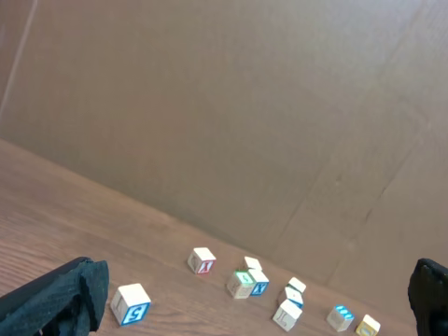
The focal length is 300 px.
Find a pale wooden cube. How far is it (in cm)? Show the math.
Location: (131, 301)
Edges: (113, 312), (147, 295)
Apparent size = √((147 − 113)² + (312 − 295)²) = 38 px
True size ≈ 4.1 cm
Depth = focal length × true size ÷ apparent size = 300 × 4.1 ÷ 38 = 32.4 cm
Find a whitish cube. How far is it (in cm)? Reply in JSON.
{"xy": [341, 317], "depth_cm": 53.6}
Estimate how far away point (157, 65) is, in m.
0.595
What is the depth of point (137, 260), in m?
0.460
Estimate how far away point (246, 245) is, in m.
0.672
